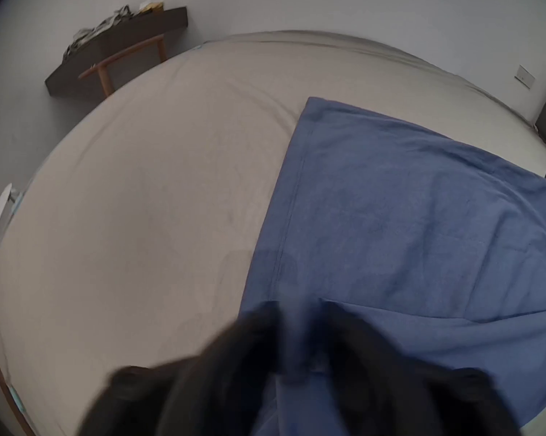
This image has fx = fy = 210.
Question: How far do you reckon pixel (179,316) is from pixel (376,56)? [meters]
Answer: 0.86 meters.

Question: From the camera, how far is pixel (376,56)? [meters]
Answer: 0.52 meters.

Question: Which object has the greater depth, pixel (375,54) or pixel (414,271)?
Answer: Pixel (375,54).

